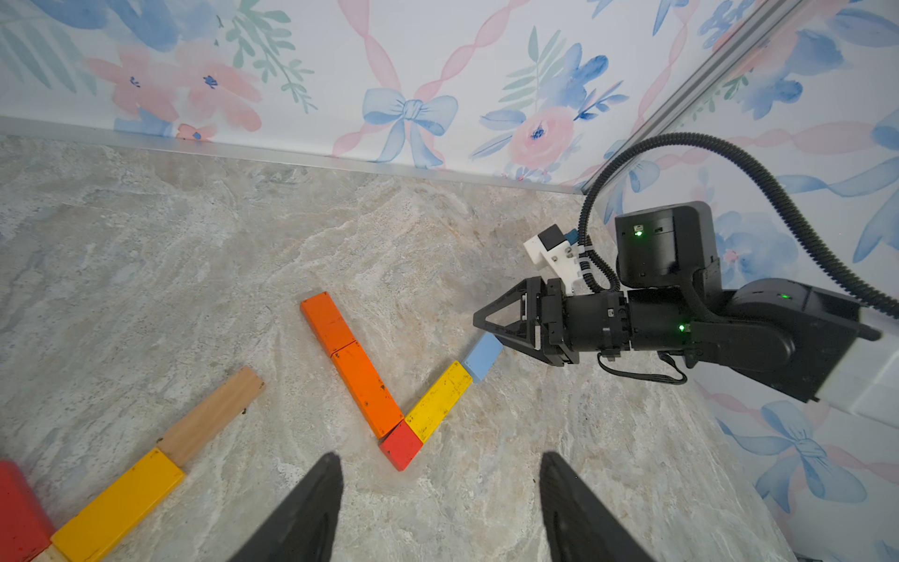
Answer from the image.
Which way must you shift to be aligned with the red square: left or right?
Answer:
Left
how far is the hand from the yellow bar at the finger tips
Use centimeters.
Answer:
Around 25.0 cm
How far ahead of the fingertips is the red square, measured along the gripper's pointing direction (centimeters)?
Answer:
Around 14.2 cm
